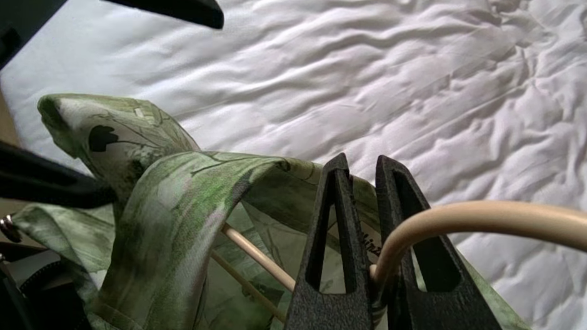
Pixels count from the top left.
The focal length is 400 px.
the spot at pixel (541, 94) camera depth: 55.5 centimeters
the spot at pixel (49, 56) depth: 58.3 centimeters
lens-to-spot at pixel (214, 80) distance: 56.8 centimeters
